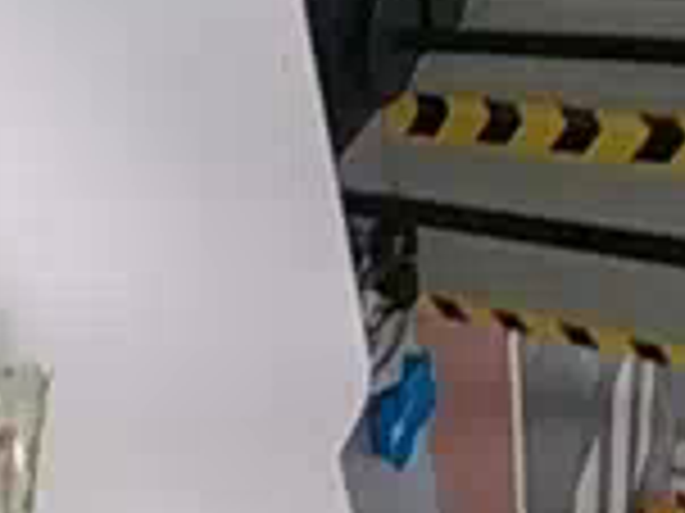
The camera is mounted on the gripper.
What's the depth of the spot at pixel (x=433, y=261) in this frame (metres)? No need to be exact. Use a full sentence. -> The depth of the spot at pixel (x=433, y=261) is 2.9m.
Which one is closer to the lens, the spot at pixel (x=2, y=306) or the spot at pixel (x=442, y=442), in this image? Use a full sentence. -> Of the spot at pixel (x=2, y=306) and the spot at pixel (x=442, y=442), nearest the camera position is the spot at pixel (x=2, y=306).
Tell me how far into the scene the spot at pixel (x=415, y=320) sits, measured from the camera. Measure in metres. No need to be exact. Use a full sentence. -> The spot at pixel (x=415, y=320) lies at roughly 3.1m from the camera.
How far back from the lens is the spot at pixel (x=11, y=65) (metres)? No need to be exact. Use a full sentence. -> The estimated depth of the spot at pixel (x=11, y=65) from the camera is 0.4m.
